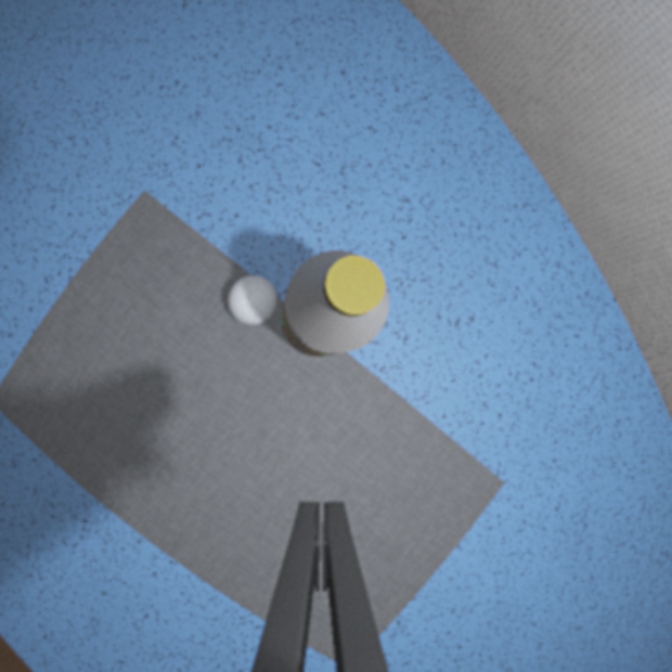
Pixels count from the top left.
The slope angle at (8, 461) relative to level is 0 degrees.
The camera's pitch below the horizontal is 81 degrees.
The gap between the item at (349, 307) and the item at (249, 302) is 0.2 inches.
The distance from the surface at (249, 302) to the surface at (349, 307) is 6.7 inches.
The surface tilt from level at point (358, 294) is 0 degrees.
